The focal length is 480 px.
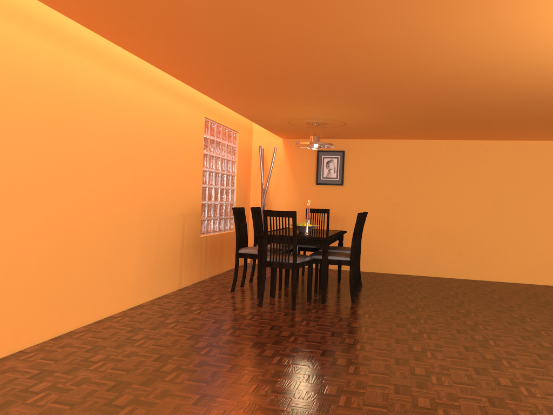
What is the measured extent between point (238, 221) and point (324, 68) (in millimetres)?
2016

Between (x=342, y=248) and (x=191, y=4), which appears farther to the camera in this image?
(x=342, y=248)

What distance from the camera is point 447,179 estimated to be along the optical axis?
5.96m

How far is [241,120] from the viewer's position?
6.08 metres

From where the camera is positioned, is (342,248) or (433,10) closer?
(433,10)

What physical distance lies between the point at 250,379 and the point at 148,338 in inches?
35.0

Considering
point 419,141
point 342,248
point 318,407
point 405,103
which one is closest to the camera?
point 318,407

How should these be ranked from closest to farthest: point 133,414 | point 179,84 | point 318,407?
point 133,414 < point 318,407 < point 179,84

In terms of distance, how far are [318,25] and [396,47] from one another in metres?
0.51

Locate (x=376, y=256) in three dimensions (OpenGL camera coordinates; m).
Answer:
(1.29, -0.64, -6.18)

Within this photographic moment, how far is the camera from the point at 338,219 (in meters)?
6.30

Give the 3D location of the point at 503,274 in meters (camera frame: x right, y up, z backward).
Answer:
(2.75, -0.81, -5.81)

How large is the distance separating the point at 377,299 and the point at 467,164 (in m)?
2.46

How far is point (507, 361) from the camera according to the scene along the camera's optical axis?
2.79 metres

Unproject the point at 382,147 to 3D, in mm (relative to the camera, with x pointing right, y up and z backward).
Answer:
(1364, 767, -6156)

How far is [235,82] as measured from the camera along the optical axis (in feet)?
11.3

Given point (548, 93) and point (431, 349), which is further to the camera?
point (548, 93)

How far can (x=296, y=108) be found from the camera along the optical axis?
433 centimetres

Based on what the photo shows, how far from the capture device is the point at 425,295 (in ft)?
15.6

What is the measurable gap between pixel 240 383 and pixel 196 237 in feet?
8.92

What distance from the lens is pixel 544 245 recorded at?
570 centimetres

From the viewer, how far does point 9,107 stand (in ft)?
8.18

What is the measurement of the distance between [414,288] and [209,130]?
9.08 feet
